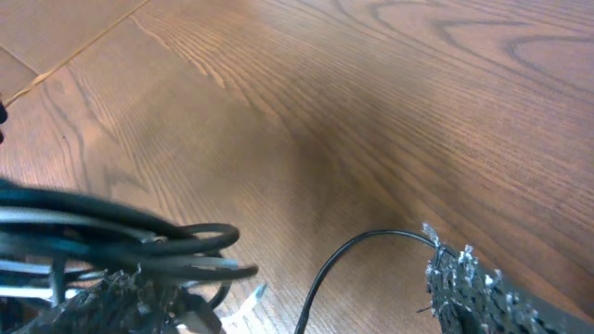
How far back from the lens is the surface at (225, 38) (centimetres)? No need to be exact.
56 centimetres.

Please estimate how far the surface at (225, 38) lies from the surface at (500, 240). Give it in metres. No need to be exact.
0.53 metres.

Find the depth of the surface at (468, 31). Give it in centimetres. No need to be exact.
38 centimetres.

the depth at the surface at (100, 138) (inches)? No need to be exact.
20 inches.

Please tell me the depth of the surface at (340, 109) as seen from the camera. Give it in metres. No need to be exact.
0.38 metres.

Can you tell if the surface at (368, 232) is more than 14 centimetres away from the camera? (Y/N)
Y.

